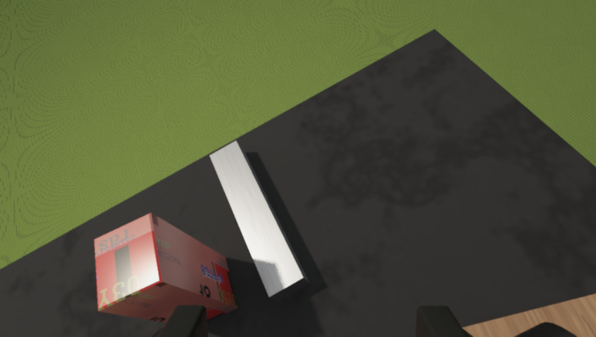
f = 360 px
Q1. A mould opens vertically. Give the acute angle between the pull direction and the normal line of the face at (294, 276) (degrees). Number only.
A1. 1

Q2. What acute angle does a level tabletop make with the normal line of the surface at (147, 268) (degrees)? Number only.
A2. 90

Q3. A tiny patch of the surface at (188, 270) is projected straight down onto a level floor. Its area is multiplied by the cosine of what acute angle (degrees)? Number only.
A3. 90

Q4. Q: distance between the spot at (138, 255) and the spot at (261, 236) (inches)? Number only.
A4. 3

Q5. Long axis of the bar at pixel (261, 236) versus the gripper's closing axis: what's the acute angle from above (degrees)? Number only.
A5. 63

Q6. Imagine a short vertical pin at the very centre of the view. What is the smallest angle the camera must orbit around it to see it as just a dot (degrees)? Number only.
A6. 32

